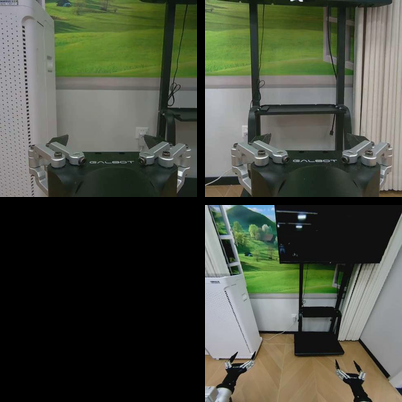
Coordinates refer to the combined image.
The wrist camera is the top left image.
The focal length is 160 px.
Would the purifier at 3,102 be farther from the viewpoint than point 96,110?
Nope.
Let me know the depth of point 67,24.
The photo places point 67,24 at a depth of 1.030 m.
Point 91,124 is how far from the camera?
Point 91,124 has a depth from the camera of 1.120 m.
Is it point 4,137 or point 58,105 that's farther from the camera?
Comparing how far point 4,137 and point 58,105 are from the camera, the farther is point 58,105.
i need the depth for point 64,54
The camera is separated from point 64,54 by 1.059 m.
